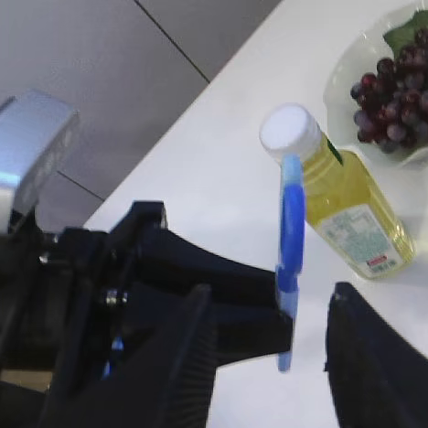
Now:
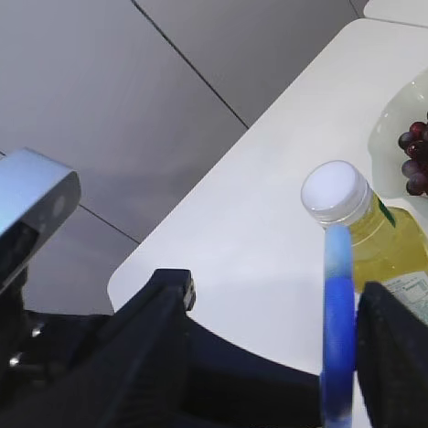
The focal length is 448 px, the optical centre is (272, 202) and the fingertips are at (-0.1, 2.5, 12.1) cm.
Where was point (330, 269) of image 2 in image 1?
[286, 182]
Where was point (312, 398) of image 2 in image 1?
[270, 287]
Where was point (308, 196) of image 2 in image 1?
[266, 135]
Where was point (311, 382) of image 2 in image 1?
[269, 276]
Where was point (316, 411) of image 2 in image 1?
[273, 296]
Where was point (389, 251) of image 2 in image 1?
[337, 187]
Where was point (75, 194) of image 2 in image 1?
[77, 131]
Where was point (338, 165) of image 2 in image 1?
[292, 108]
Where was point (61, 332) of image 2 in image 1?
[79, 237]
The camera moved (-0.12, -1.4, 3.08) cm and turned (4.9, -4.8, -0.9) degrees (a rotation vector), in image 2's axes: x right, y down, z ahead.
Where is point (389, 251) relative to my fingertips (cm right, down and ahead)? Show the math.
Match in image 1: (337, 187)
Lens distortion: small
Without the rotation = (337, 187) rotated by (-4.9, 4.8, 0.9) degrees = (376, 227)
Disparity in y = 227 - 251 = -24 px
Pixels from centre = 227 - 202 = 25 px
Depth = (focal length × move down - pixels from centre × move ahead) / disparity = (448 × (-1.4) - 25 × 3.08) / (-24) = (-627.2 - 77) / (-24) = -704.2 / (-24) = 29.3 cm
Right of the camera = (x - centre x) × depth / focal length = (389 - 272) × 29.3 / 448 = 7.7 cm
Down from the camera = (y - centre y) × depth / focal length = (251 - 202) × 29.3 / 448 = 3.2 cm
Offset = (right, down, depth) - fingertips = (7.7, 3.2, 29.3) - (-0.1, 2.5, 12.1) = (7.8, 0.7, 17.2) cm
Would the fingertips close on that exact spot? no
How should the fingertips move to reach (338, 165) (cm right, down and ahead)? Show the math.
Match in image 1: (292, 108)
Lens distortion: small, but the shift is too small to rely on once the turn is undone
Estimated depth ≈ 27.8 cm
Right of the camera = (x - centre x) × depth / focal length = (338 - 272) × 27.8 / 448 = 4.1 cm
Down from the camera = (y - centre y) × depth / focal length = (165 - 202) × 27.8 / 448 = -2.3 cm
Offset = (right, down, depth) - fingertips = (4.1, -2.3, 27.8) - (-0.1, 2.5, 12.1) = (4.2, -4.8, 15.7) cm
Would the fingertips close on that exact spot? no
